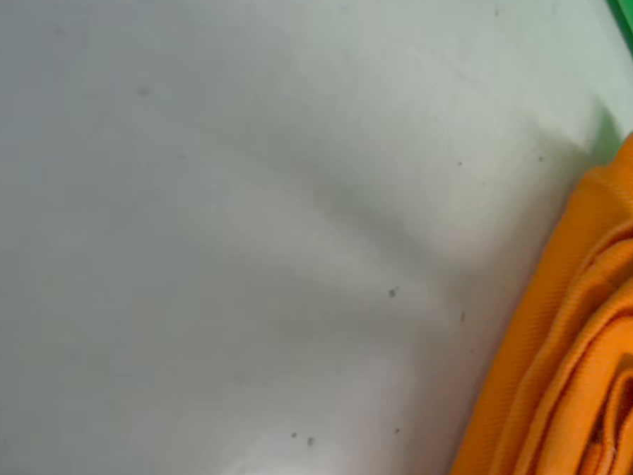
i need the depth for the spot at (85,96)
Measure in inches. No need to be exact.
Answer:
Somewhere near 3 in.
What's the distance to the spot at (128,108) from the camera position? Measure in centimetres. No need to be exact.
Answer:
The depth is 8 cm.
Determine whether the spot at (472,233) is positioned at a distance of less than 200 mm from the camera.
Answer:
yes
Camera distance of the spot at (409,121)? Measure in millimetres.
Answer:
108 mm or so.
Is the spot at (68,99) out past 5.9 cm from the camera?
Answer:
yes
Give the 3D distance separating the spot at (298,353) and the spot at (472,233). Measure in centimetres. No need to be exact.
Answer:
Looks like 5 cm.
